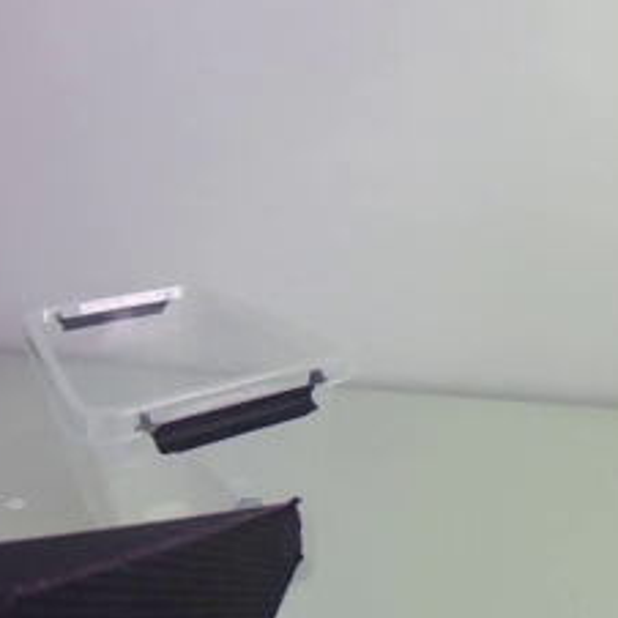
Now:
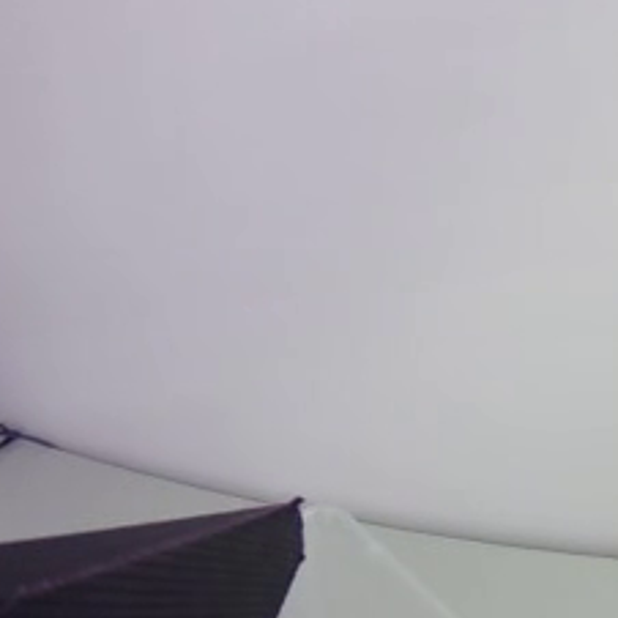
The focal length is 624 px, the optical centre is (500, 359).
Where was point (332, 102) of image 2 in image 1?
[225, 23]
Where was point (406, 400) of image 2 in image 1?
[271, 260]
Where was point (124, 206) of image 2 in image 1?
[56, 118]
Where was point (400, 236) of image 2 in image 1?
[270, 121]
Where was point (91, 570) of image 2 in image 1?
on the gripper
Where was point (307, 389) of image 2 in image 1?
[192, 259]
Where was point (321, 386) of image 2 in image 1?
[203, 255]
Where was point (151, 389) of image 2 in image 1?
[63, 278]
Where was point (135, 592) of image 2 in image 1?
on the gripper
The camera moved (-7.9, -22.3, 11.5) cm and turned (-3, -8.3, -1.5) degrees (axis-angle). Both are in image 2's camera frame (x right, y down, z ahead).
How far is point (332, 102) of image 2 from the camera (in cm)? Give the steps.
Match in image 1: (225, 23)
Lens distortion: too large to triangulate
Estimated depth ≈ 57.6 cm
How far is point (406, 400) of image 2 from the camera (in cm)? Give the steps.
Match in image 1: (271, 260)
Lens distortion: too large to triangulate
Estimated depth ≈ 68.5 cm
